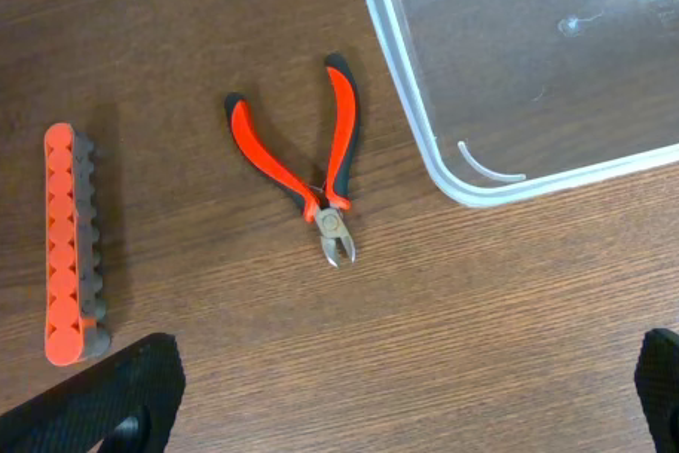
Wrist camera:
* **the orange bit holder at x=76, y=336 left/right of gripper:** left
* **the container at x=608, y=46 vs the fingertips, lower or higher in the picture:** higher
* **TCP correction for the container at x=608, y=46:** right by 4 inches, up by 1 inch
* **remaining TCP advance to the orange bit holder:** 4 inches
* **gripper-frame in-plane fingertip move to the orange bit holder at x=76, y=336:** left by 6 inches, down by 4 inches
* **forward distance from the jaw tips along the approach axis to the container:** 8 inches
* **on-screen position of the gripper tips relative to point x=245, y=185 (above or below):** below
